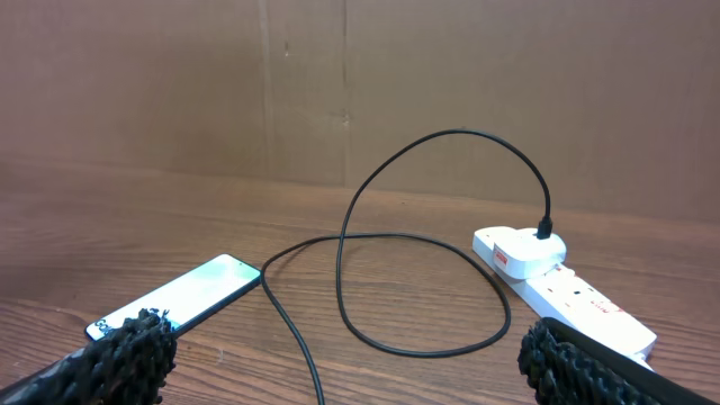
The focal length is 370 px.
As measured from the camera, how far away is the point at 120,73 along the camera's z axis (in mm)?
677

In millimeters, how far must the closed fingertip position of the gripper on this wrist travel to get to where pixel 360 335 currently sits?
258

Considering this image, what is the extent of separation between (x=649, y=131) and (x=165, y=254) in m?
0.69

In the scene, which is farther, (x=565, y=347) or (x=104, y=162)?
(x=104, y=162)

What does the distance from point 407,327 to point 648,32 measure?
49.9 cm

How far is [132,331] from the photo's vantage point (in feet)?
0.26

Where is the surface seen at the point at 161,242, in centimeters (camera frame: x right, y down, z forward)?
(-26.2, 5.6, 48.8)

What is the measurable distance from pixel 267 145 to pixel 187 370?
43.8 centimetres

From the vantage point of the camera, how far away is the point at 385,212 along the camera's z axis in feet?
1.87

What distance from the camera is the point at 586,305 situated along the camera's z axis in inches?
13.29

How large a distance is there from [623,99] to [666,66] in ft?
0.19

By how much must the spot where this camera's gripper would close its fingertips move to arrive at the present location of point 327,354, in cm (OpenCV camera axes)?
(-2.5, 10.0, 22.4)

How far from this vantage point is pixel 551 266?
1.241ft

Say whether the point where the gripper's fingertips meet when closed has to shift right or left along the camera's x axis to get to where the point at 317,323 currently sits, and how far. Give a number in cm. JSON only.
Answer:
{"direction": "left", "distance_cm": 3.7}

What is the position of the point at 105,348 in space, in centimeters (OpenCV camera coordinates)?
(-5.0, 3.0, 7.2)

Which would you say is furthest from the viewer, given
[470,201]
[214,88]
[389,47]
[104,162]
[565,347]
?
[104,162]

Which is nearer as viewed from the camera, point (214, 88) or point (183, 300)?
point (183, 300)

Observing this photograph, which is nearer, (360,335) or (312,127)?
(360,335)

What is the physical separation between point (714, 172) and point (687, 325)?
1.006 feet

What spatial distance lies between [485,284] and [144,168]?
692 millimetres

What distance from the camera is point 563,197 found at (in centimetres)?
58.3

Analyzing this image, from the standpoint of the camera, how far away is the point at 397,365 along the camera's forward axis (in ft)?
1.01

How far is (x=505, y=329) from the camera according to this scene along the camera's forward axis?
1.126 feet

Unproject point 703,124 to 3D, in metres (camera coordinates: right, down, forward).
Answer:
(0.481, -0.106, 0.502)

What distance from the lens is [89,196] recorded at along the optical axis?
0.62 metres

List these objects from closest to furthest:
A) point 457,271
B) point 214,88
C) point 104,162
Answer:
point 457,271
point 214,88
point 104,162

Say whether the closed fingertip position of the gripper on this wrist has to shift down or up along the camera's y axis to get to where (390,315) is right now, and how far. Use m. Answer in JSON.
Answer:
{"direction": "down", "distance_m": 0.079}
